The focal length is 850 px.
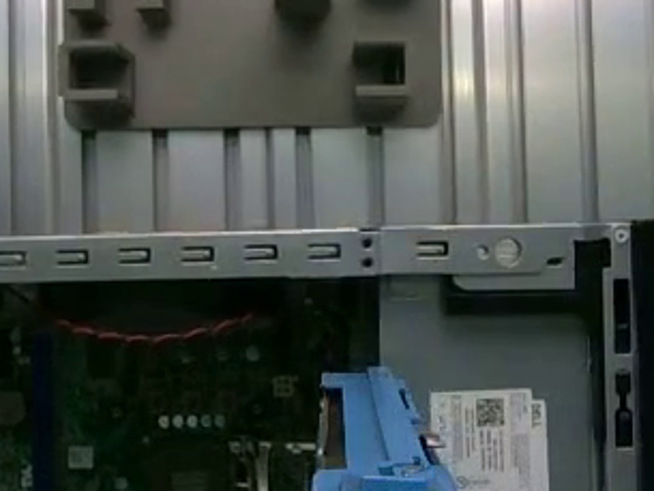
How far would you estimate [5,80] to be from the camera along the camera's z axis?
473mm

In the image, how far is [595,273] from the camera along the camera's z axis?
0.994 feet

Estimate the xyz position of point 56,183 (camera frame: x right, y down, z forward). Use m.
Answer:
(-0.150, -0.035, 0.473)

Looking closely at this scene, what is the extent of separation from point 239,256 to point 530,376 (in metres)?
0.12

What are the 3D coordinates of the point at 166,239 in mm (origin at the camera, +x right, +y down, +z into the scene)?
(-56, -2, 297)

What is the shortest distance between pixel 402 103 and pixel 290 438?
0.19 meters

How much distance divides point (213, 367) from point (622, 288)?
229 mm

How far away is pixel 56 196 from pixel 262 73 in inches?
5.24

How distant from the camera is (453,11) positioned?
47.4 cm

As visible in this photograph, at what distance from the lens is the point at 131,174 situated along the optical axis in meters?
0.47

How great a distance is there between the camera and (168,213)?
1.549 feet

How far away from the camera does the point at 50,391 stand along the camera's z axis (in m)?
0.45

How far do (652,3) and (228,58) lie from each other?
24.2 cm

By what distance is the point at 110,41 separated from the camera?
42.8 centimetres

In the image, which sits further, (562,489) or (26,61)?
(26,61)

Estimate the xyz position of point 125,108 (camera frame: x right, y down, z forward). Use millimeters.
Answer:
(-107, -73, 452)

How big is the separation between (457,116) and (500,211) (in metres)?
0.06

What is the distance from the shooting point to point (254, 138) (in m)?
0.47

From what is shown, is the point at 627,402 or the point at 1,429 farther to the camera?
the point at 1,429

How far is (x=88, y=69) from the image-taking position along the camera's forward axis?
44.1 centimetres

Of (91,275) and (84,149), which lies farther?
(84,149)
